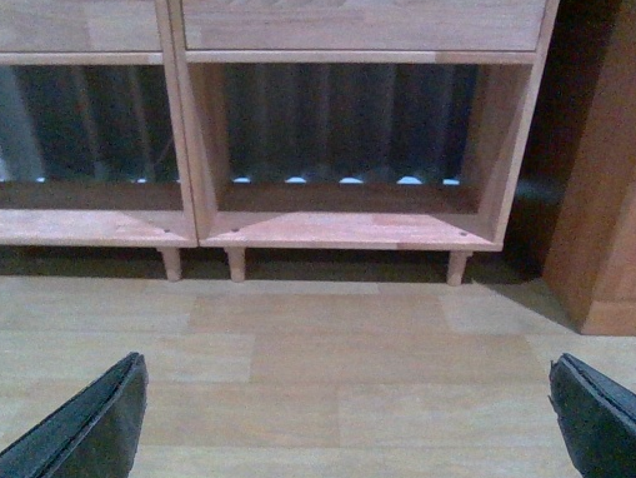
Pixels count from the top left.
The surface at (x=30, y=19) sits 31.5 in from the camera.
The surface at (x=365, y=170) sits 49.9 in from the camera.
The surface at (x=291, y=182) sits 50.1 in from the camera.
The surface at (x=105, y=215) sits 43.6 in from the camera.
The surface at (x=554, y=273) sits 40.6 in from the camera.
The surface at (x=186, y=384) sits 31.5 in from the camera.
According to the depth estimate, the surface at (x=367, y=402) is 30.5 in from the camera.
